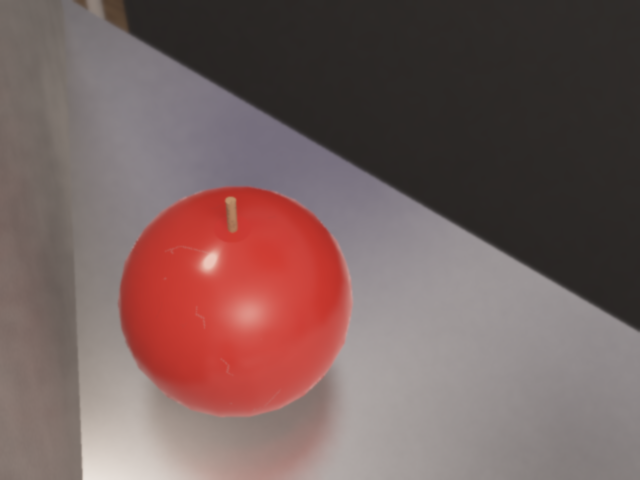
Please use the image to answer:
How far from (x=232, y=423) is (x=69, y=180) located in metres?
0.120

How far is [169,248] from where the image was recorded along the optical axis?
0.550 feet

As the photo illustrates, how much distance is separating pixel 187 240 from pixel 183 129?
12.9 centimetres

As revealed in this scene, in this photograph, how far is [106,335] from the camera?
21.6 centimetres

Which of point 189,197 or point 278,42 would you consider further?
point 278,42

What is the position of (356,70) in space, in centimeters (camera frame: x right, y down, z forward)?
(3.7, -17.3, 68.3)

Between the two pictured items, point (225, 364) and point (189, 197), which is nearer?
point (225, 364)

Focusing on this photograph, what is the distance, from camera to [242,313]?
0.160m

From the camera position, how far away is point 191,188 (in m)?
0.262

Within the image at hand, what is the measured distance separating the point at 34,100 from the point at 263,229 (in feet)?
0.314

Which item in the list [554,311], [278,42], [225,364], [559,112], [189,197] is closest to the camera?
[225,364]

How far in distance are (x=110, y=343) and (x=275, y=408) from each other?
0.216 ft

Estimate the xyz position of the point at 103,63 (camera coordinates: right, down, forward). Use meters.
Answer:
(-0.101, -0.082, 0.312)

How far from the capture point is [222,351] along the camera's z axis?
161 mm

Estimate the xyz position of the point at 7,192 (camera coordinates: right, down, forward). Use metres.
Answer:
(-0.072, -0.011, 0.155)

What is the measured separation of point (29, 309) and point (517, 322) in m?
0.153

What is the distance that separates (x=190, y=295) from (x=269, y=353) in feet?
0.078

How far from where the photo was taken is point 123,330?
0.177 metres

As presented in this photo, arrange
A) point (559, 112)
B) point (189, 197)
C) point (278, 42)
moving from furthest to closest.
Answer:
1. point (278, 42)
2. point (559, 112)
3. point (189, 197)

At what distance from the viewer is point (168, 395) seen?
0.179 m

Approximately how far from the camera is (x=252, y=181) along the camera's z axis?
0.266 m

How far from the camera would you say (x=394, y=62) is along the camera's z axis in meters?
0.645

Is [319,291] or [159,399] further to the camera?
[159,399]
